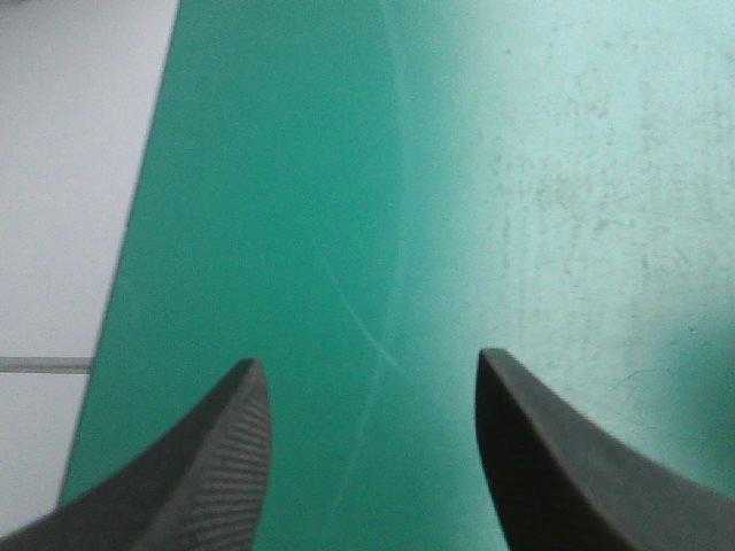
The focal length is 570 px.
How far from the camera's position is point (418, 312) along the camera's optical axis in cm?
35.3

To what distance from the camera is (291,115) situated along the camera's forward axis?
410 millimetres

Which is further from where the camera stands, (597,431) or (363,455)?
(363,455)

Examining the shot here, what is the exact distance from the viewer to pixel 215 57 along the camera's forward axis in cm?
43.5

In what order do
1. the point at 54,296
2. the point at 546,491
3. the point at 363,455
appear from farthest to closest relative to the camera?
the point at 54,296 > the point at 363,455 > the point at 546,491

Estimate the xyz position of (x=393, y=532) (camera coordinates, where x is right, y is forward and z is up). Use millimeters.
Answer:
(16, 318, -158)

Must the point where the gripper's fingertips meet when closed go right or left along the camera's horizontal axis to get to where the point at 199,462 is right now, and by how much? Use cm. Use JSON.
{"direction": "left", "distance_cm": 2.4}

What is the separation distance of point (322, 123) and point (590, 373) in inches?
9.41

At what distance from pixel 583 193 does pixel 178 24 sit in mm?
330

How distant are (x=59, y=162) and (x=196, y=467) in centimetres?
41.5

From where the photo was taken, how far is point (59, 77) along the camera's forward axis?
451 mm

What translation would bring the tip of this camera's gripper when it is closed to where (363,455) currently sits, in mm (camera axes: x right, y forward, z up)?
(-2, 212, -90)

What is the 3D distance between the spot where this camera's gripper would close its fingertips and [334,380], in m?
0.23

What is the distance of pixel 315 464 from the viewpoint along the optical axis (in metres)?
0.34

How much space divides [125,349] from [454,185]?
24.0 centimetres

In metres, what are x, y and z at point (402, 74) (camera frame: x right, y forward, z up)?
(0.028, 0.407, 0.124)

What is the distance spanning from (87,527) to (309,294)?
0.30m

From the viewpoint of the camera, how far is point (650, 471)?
0.239 feet

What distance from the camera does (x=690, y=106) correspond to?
36.6cm

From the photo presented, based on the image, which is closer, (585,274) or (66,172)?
(585,274)

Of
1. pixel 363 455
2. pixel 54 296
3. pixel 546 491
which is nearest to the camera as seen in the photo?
pixel 546 491

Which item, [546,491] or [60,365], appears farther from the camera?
[60,365]

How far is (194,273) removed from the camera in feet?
1.25

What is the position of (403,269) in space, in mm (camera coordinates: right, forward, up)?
(26, 363, -14)

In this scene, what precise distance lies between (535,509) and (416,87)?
0.35m

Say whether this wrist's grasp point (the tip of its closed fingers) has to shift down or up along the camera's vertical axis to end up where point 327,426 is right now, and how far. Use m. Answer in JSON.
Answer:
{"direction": "down", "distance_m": 0.076}

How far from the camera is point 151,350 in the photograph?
14.59 inches
